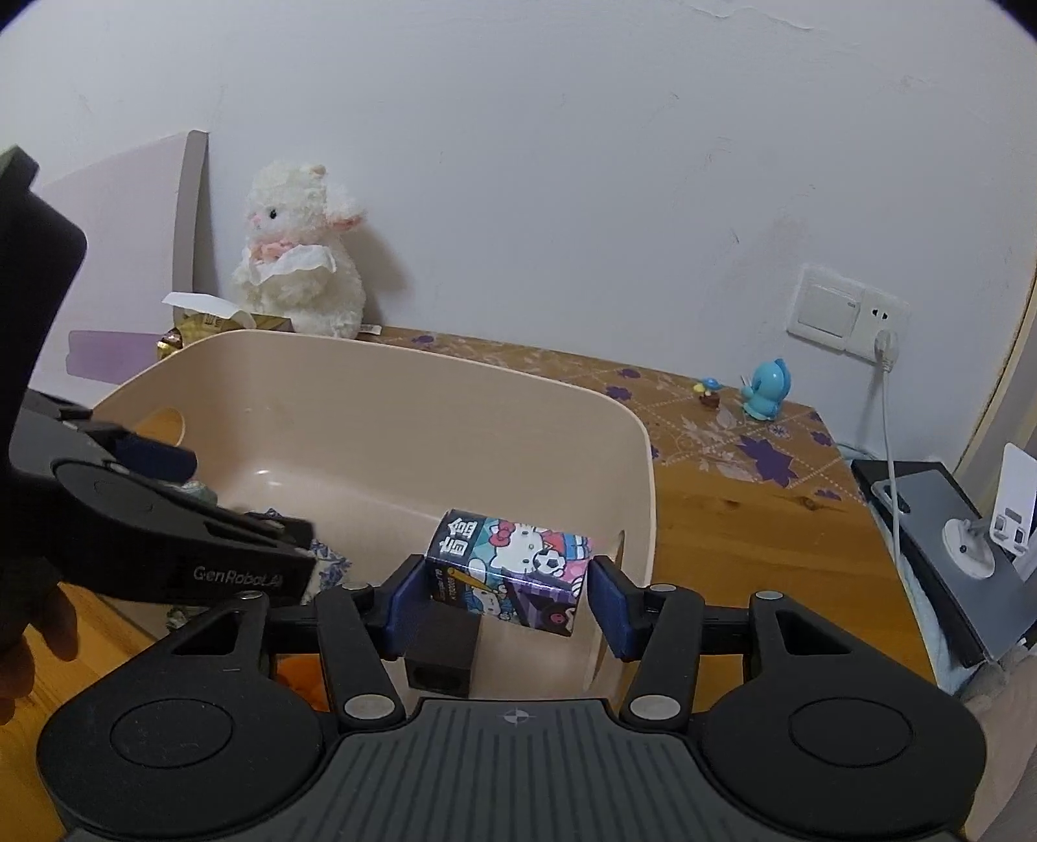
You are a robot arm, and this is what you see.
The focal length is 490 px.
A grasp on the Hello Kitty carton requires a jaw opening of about three centimetres.
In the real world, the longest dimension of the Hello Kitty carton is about four centimetres.
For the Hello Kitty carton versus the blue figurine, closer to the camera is the Hello Kitty carton.
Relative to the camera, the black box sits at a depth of twenty-one centimetres.
